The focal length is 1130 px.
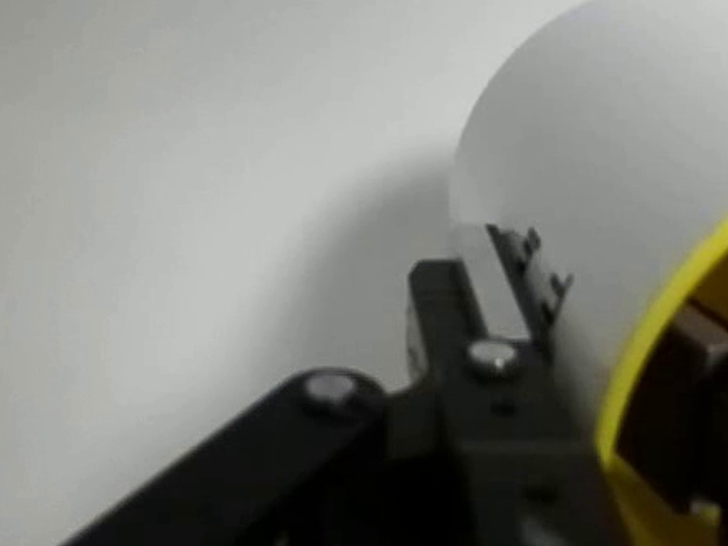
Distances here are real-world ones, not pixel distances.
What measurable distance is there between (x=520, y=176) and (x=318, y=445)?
0.213ft

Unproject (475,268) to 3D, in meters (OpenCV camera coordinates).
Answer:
(0.015, -0.001, 0.153)

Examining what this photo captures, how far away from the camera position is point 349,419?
0.120 m

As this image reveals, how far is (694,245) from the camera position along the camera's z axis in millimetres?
119

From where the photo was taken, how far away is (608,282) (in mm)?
130

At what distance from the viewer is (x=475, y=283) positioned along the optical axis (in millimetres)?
148

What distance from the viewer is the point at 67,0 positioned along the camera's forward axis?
266 mm

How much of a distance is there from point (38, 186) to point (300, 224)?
68 mm

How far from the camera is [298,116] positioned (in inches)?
10.71

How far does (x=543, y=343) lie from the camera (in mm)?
137

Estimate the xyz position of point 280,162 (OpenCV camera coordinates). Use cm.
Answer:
(-2.1, -2.7, 27.7)

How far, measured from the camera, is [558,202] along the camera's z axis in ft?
0.491

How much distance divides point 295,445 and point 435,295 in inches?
1.66

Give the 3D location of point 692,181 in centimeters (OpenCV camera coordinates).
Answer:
(3.6, -1.0, 12.6)

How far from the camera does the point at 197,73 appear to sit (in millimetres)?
270

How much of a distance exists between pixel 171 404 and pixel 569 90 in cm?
17.7
